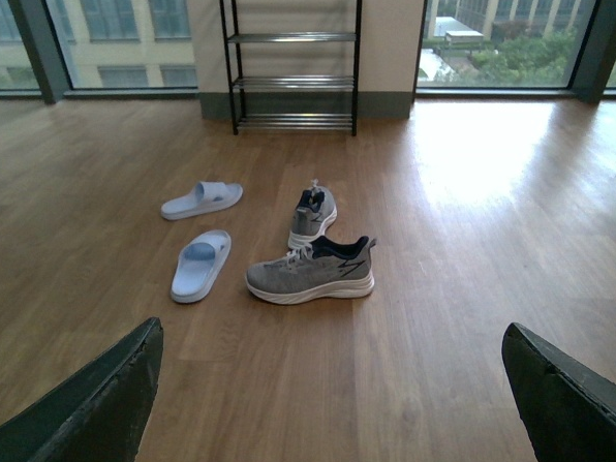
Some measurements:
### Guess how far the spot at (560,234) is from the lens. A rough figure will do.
About 1.03 metres.

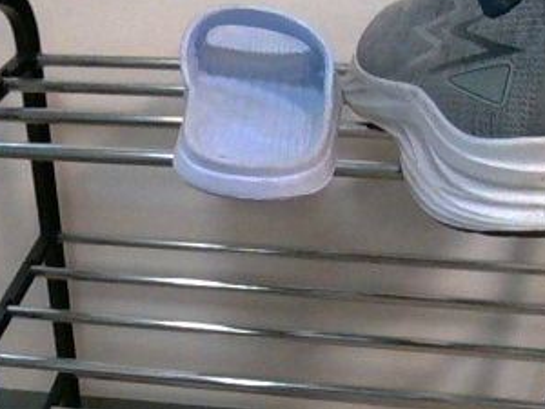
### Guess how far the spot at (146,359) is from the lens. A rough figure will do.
About 0.75 metres.

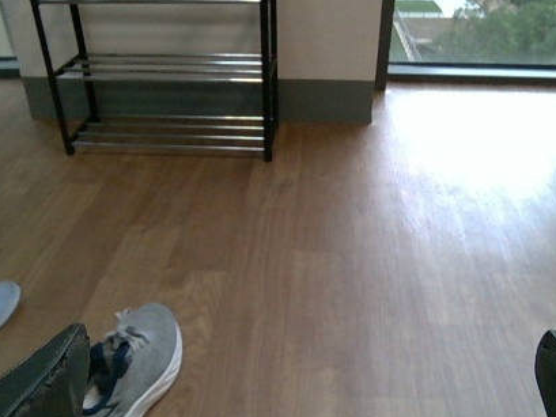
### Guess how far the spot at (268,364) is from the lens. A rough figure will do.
About 0.72 metres.

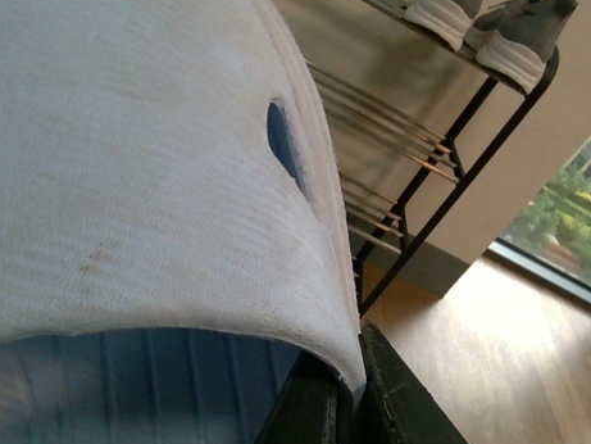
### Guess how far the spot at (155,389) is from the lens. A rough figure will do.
About 0.12 metres.

